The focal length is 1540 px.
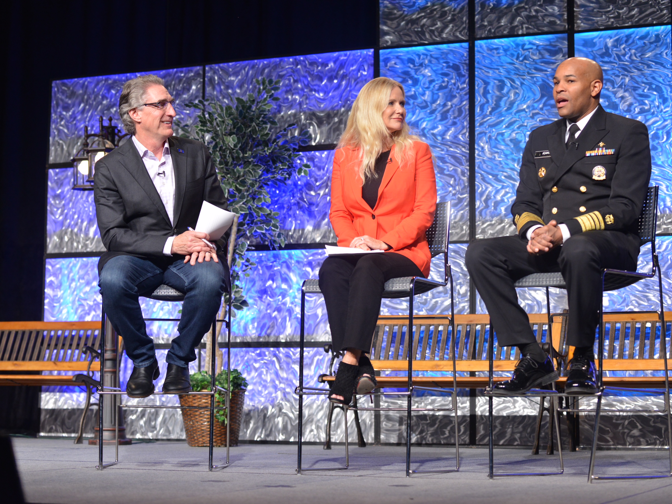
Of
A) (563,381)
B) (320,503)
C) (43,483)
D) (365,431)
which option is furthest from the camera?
(365,431)

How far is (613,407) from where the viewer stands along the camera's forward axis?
942cm

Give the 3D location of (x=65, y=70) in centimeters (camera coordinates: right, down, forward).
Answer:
(-216, -145, 1226)

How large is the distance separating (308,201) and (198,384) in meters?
2.05

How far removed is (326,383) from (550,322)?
3.22 meters

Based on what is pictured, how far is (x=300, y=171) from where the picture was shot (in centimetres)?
1019

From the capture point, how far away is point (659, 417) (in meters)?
9.42

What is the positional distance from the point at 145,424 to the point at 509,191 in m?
3.20

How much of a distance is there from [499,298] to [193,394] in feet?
9.97

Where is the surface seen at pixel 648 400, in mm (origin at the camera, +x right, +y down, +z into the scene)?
(1924, 912, 9447)

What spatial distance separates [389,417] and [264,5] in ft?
10.9

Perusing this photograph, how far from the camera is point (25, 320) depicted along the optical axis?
1176cm

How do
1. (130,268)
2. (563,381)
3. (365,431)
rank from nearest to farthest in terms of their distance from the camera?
(130,268), (563,381), (365,431)

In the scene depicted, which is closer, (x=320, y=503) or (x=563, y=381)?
(x=320, y=503)

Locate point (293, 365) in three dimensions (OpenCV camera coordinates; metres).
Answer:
(-0.29, 0.79, 10.65)

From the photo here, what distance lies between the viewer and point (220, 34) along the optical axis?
1161cm

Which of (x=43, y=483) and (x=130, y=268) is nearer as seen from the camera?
(x=43, y=483)

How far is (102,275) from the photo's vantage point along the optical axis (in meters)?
6.25

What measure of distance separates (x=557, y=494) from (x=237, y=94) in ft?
23.7

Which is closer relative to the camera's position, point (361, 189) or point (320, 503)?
point (320, 503)

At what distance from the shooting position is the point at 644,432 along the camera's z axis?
369 inches

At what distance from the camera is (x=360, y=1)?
36.2 ft

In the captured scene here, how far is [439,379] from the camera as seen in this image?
8.98m
